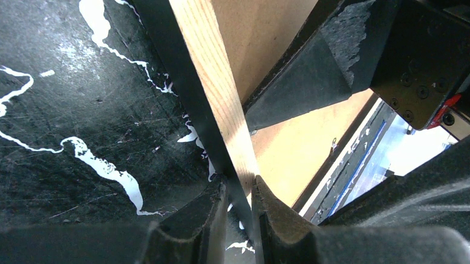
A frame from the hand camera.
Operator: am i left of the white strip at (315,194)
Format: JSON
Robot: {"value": true}
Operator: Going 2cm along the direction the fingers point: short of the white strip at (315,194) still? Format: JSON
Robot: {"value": true}
